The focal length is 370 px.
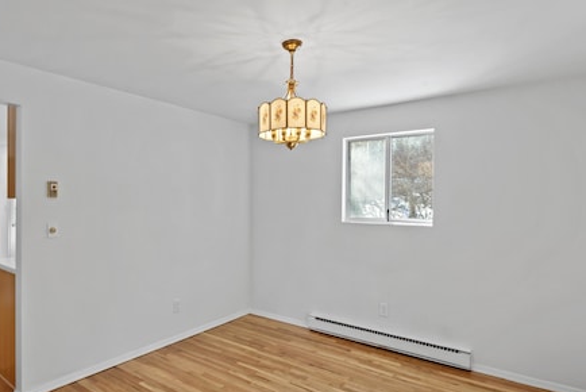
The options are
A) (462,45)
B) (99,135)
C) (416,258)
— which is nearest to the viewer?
(462,45)

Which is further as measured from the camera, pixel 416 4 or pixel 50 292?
pixel 50 292

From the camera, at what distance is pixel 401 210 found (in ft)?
12.8

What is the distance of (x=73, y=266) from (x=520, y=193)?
3.66 meters

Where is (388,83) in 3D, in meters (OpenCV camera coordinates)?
(0.74, -0.91, 3.13)

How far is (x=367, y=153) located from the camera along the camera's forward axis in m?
4.12

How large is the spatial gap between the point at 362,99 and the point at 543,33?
153 cm

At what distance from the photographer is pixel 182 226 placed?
3832 mm

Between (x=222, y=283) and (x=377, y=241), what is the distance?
183 centimetres

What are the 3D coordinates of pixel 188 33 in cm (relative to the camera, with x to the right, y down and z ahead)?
(-60, -93, 206)

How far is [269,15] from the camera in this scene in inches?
74.5

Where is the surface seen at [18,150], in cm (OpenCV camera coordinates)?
(-199, -33, 248)

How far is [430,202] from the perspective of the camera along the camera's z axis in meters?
3.77

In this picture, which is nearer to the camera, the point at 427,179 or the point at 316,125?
the point at 316,125

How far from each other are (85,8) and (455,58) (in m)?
2.28

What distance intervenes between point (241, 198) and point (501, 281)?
277cm

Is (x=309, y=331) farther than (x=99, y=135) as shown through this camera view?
Yes

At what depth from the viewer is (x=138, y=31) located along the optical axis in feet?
6.64

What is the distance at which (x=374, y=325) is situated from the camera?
12.9ft

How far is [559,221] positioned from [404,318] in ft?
4.98

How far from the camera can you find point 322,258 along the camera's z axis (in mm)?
4274

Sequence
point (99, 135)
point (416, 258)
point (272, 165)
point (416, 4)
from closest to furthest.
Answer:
point (416, 4), point (99, 135), point (416, 258), point (272, 165)

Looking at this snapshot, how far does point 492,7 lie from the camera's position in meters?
1.94
